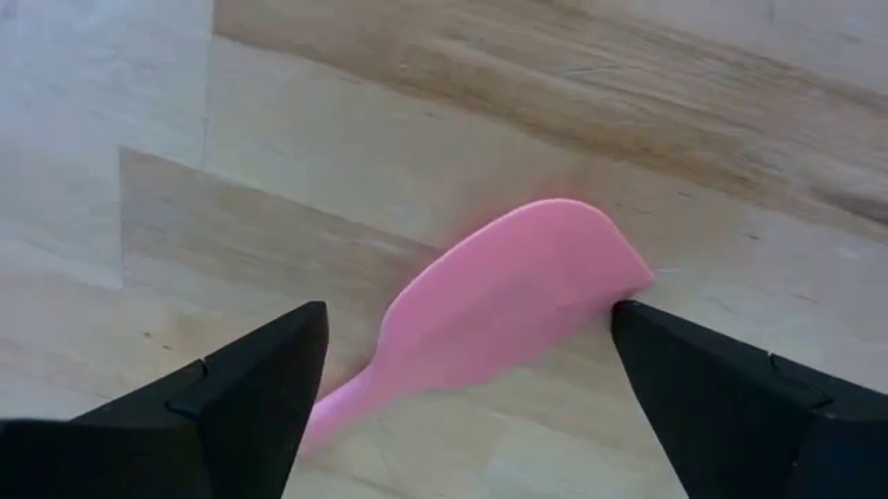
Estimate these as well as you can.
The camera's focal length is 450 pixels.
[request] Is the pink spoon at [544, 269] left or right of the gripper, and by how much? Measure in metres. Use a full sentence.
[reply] The off-center distance of the pink spoon at [544, 269] from the gripper centerline is 0.011 metres right.
